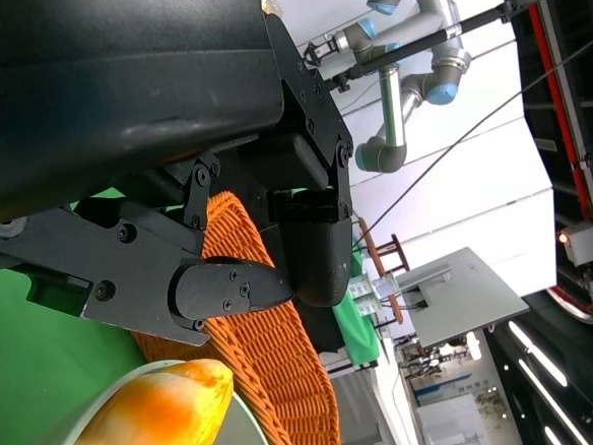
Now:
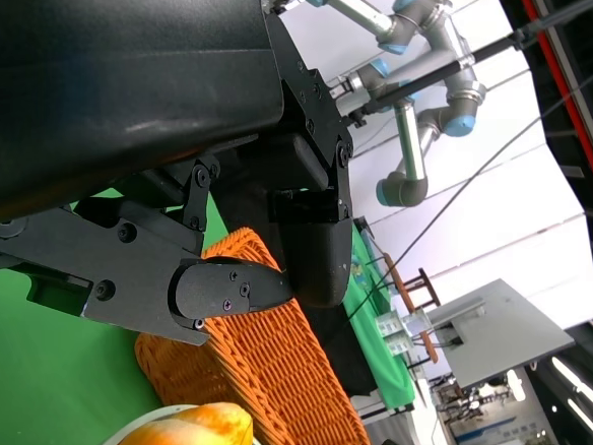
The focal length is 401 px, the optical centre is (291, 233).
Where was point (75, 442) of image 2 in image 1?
[65, 390]
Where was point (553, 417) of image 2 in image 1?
[505, 374]
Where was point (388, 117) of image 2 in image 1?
[372, 81]
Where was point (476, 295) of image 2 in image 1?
[444, 261]
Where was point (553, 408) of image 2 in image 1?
[505, 367]
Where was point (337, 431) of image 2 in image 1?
[306, 384]
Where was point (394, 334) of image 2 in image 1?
[364, 296]
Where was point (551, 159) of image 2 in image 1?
[527, 132]
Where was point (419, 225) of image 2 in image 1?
[396, 191]
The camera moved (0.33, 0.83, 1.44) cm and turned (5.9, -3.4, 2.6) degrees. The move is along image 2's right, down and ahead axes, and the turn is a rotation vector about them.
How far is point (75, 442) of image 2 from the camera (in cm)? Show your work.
Match in image 1: (65, 390)
Lens distortion: small
Without the rotation = (65, 390) rotated by (-5.9, 3.4, -2.6) degrees = (94, 444)
Disparity in x = 94 - 75 = 19 px
Pixels from centre = 94 - 291 = -197 px
Depth = (focal length * move right - pixels from centre * move ahead) / disparity = (401 * 0.33 - (-197) * 1.44) / 19 = (132.33 - (-283.68)) / 19 = 416.01 / 19 = 21.9 cm
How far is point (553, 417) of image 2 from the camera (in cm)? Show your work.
Match in image 1: (505, 374)
Lens distortion: small
Without the rotation = (505, 374) rotated by (-5.9, 3.4, -2.6) degrees = (555, 417)
Disparity in x = 555 - 553 = 2 px, too small to triangulate
Depth by eye ~ 418.0 cm
